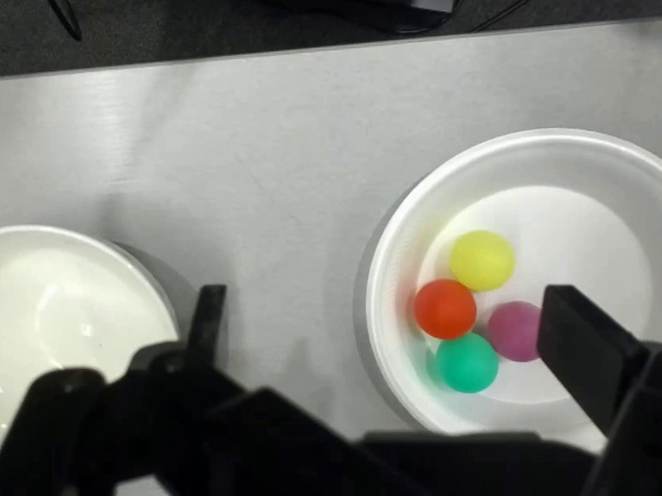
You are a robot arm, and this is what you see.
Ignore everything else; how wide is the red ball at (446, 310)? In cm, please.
3.9
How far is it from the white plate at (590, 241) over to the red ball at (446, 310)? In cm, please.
11.3
